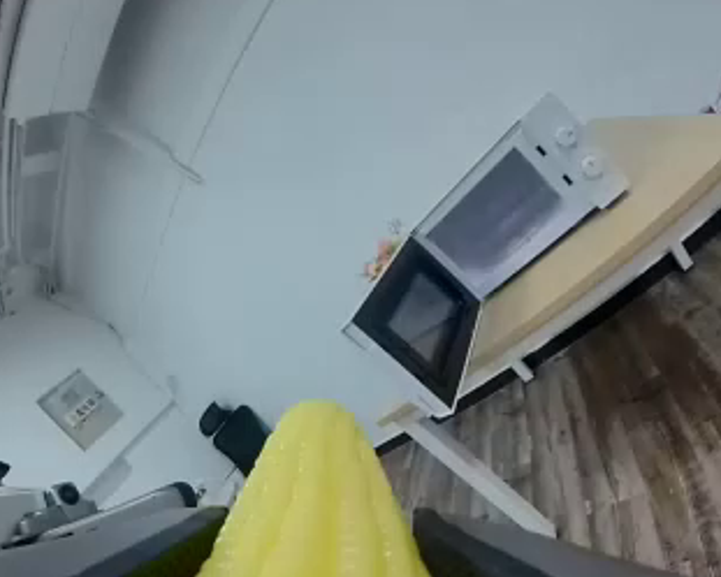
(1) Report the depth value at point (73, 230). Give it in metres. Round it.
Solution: About 2.32 metres from the camera.
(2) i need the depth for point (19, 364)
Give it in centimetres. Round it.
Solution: 191 centimetres or so.
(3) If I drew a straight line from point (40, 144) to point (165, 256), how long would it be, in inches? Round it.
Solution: Somewhere around 46 inches.
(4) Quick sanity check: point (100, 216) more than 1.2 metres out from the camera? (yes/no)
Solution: yes
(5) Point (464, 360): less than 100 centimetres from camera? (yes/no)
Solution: yes
